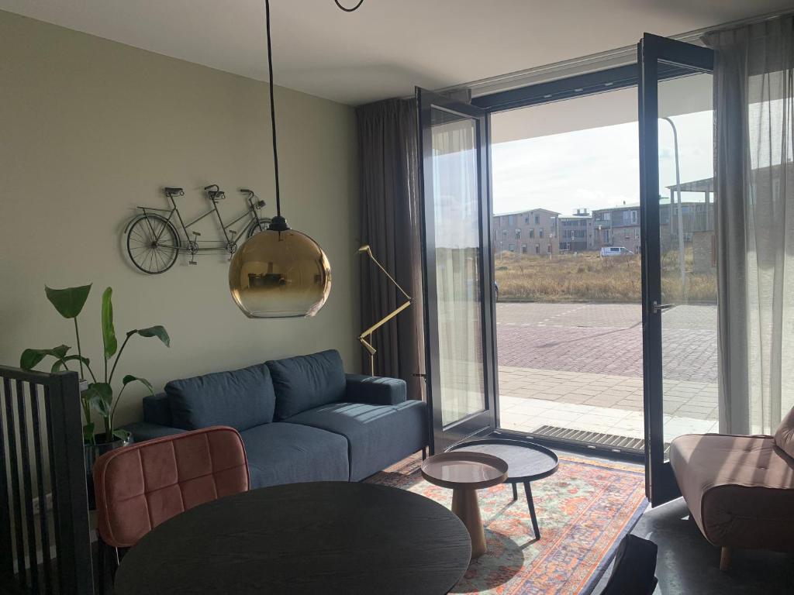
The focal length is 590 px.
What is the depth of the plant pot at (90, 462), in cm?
271.3
